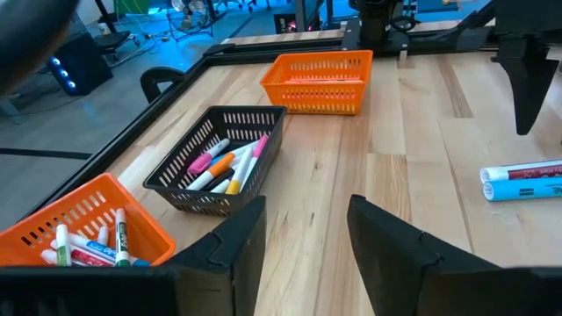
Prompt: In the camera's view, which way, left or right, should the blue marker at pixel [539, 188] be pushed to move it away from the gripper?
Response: Right

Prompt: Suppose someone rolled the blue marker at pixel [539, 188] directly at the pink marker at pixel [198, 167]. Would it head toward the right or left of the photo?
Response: Left

